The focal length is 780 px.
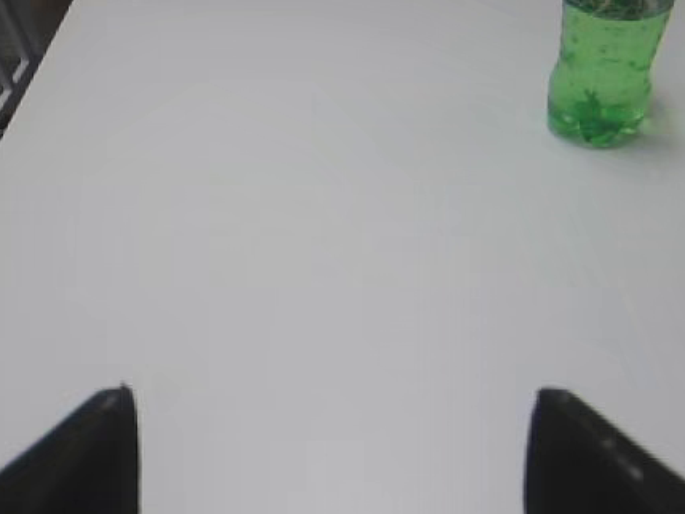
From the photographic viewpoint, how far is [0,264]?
416 mm

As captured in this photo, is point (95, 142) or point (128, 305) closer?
point (128, 305)

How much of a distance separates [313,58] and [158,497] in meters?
0.325

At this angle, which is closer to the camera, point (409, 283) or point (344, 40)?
point (409, 283)

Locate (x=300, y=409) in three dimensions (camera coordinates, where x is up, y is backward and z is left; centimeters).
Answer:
(-6.9, -35.4, 1.9)

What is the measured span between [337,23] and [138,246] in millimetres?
247

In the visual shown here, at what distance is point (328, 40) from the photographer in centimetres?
55.7

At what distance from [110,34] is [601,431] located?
0.538 m

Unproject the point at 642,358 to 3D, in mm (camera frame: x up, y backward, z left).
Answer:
(-47, -371, -139)

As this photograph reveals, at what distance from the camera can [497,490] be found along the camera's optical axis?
32.8 cm

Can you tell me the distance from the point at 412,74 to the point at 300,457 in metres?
0.289

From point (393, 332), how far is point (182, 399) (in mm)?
105

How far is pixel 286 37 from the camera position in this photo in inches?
22.08

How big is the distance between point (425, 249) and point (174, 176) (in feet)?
0.512

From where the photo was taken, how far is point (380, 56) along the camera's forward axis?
54.2 centimetres

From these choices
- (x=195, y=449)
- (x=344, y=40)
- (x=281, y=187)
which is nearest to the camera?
(x=195, y=449)

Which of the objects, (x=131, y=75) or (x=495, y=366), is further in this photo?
(x=131, y=75)

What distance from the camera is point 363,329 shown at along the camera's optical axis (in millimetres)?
384

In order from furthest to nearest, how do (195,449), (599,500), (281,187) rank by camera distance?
(281,187)
(195,449)
(599,500)

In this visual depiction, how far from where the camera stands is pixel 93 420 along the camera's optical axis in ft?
0.341

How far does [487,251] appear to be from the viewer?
417mm

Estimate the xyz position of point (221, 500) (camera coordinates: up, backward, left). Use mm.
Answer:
(-101, -326, 50)

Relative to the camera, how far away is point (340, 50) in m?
0.549
